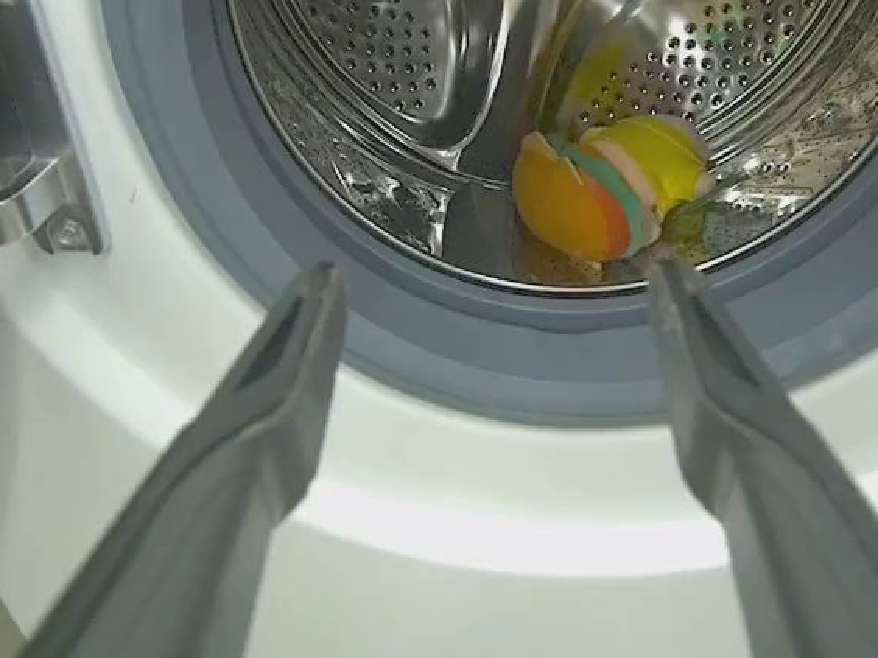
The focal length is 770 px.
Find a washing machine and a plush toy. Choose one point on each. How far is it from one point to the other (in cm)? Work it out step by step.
Washing machine: at (72, 8), depth ~ 25.5 cm
Plush toy: at (598, 187), depth ~ 59.0 cm
Difference in the image plane ~ 21.8 cm
Depth difference = 59.0 - 25.5 = 33.5 cm
Total distance = sqrt(difference in the image plane**2 + depth difference**2) = sqrt(21.8**2 + 33.5**2) = 40.0 cm
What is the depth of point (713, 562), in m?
0.371
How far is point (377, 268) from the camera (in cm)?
37.8
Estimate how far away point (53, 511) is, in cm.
36.4
